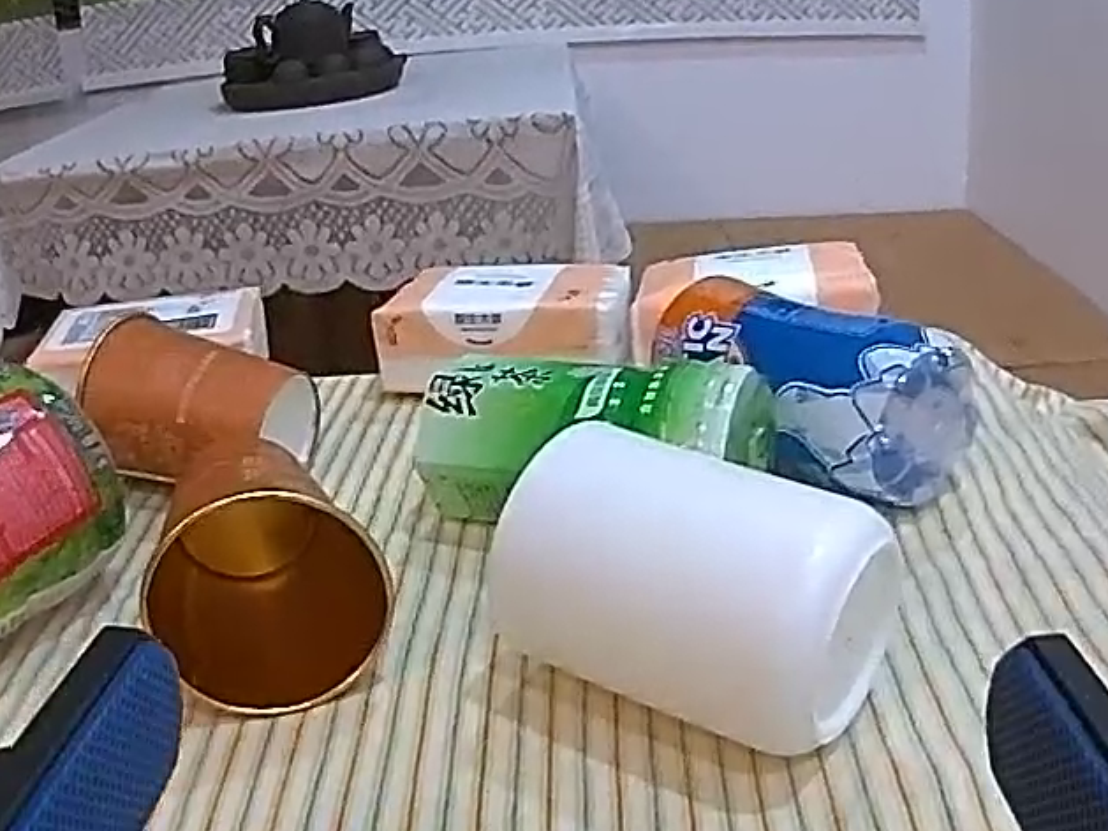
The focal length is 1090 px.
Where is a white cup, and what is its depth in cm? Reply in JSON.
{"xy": [735, 599], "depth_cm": 25.9}
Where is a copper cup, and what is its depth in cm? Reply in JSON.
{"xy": [266, 592], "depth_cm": 34.0}
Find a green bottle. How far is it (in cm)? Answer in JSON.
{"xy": [490, 418], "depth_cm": 37.9}
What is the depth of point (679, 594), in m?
0.27
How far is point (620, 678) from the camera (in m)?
0.29
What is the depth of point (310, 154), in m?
1.13
